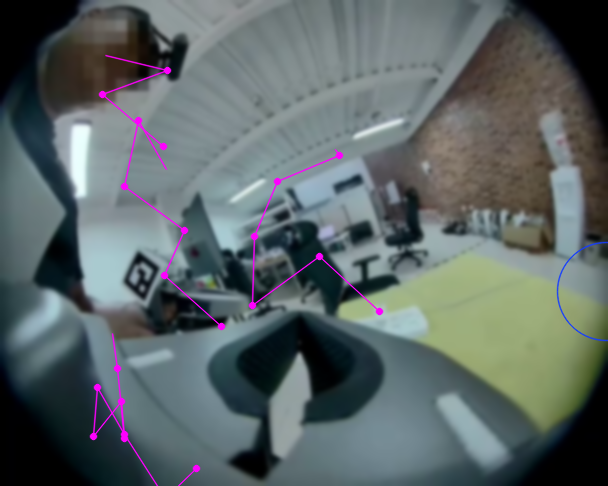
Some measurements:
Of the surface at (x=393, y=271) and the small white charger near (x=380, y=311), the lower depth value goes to the small white charger near (x=380, y=311).
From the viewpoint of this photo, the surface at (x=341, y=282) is one hundred sixteen centimetres away.
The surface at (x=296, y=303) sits two hundred twenty-one centimetres from the camera.
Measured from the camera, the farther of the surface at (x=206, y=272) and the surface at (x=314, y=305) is the surface at (x=314, y=305).
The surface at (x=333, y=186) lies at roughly five hundred twenty centimetres from the camera.
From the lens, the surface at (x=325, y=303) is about one hundred one centimetres away.
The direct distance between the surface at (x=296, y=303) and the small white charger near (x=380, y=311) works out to two hundred twelve centimetres.
